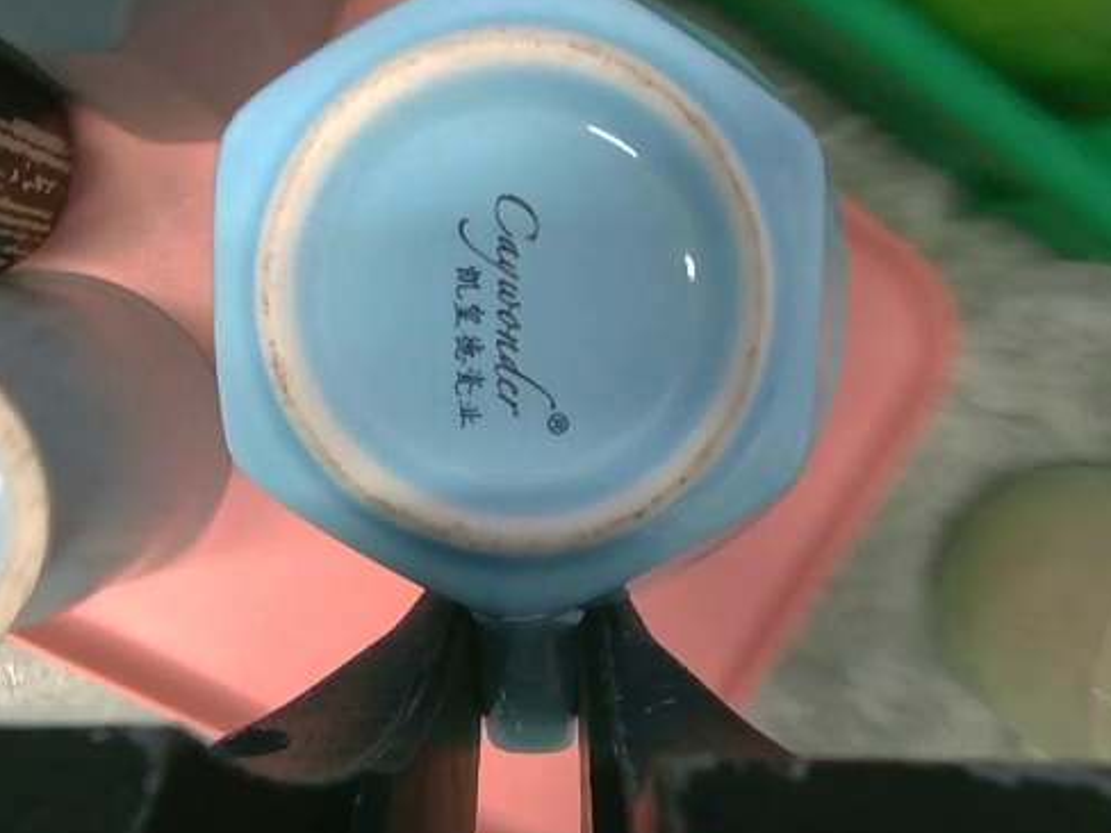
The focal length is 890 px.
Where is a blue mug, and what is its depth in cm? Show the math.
Pixel: (522, 262)
Endpoints: (227, 441), (814, 138)
Size in the image = √((814 - 227)² + (441 - 138)²) = 661 px
Actual size ≈ 6.1 cm
Distance from the camera = focal length · actual size / size in the image = 890 · 6.1 / 661 = 8.2 cm
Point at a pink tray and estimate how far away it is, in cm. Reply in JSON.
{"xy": [852, 444], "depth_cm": 27.4}
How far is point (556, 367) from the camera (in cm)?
7.9
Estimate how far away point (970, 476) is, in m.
0.287
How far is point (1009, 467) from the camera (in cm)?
28.9
